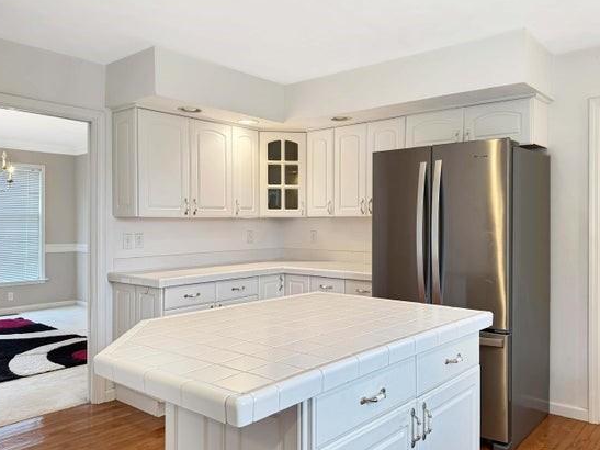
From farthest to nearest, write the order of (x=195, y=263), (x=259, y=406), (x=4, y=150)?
(x=4, y=150) > (x=195, y=263) > (x=259, y=406)

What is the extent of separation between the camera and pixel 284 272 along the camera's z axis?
13.3 feet

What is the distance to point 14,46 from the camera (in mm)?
3199

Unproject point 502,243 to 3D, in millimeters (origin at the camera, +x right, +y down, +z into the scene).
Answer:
(1120, 100, 2723)

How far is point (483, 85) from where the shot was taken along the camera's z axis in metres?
2.96

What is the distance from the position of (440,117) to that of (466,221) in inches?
37.6

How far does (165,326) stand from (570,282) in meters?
2.69

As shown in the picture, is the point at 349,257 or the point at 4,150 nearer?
the point at 349,257

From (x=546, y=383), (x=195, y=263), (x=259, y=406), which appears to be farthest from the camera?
(x=195, y=263)

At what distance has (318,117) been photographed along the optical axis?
12.9 ft

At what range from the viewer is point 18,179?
24.2 feet

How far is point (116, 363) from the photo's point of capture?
1294 millimetres

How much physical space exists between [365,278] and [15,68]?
2651 mm

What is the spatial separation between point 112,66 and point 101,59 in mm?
84

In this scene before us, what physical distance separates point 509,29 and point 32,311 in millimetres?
7145

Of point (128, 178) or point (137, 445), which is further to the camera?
point (128, 178)

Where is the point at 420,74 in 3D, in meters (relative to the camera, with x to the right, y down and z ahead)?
(0.79, -0.99, 3.25)

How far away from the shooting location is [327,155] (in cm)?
424

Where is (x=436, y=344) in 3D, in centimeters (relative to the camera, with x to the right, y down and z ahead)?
(44, 39, 161)

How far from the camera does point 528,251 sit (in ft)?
9.62

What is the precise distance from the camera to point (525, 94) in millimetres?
3073

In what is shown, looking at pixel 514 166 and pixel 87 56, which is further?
pixel 87 56

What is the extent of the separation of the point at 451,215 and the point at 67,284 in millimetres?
6743
